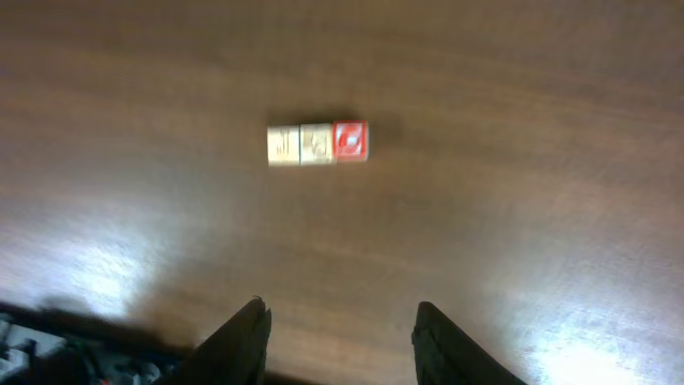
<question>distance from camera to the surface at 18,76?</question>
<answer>approximately 40.2 centimetres</answer>
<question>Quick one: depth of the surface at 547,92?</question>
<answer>approximately 31.6 centimetres</answer>
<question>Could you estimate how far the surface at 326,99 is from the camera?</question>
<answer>approximately 34.7 centimetres</answer>
